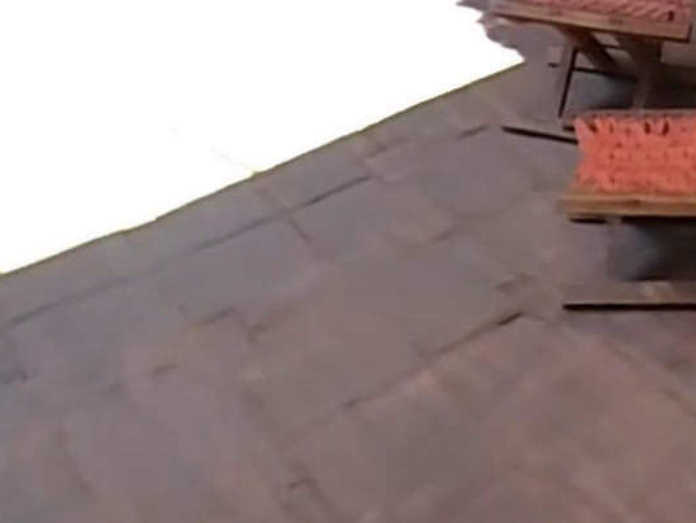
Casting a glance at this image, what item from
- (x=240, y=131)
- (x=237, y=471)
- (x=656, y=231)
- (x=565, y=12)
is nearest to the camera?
(x=237, y=471)

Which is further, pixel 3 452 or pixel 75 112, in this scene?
pixel 75 112

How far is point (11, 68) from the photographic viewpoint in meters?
2.300

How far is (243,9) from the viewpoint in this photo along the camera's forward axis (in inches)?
93.73

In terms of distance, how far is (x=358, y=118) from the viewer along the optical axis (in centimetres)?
194.1

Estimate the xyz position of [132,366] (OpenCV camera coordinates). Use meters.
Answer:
(-0.265, 0.135, 1.430)

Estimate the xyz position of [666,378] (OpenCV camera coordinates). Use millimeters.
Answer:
(397, 148, 1238)

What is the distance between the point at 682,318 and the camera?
51.95 inches

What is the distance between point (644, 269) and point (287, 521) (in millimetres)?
584

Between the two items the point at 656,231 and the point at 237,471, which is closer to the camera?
the point at 237,471

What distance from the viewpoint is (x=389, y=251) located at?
5.199ft

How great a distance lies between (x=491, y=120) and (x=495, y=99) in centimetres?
7.4

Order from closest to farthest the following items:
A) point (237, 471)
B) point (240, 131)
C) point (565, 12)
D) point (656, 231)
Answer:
point (237, 471), point (656, 231), point (565, 12), point (240, 131)

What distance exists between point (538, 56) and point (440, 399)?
915 millimetres

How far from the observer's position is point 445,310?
144.8cm

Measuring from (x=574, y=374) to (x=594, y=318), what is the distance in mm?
135

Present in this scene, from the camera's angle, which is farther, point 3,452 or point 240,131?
point 240,131

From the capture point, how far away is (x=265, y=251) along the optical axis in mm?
1601

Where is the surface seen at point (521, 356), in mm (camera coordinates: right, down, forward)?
(230, 126, 1347)

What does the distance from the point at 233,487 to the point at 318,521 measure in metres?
0.105

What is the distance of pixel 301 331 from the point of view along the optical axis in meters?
1.459

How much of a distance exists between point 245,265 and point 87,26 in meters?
1.047

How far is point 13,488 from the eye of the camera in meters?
1.332
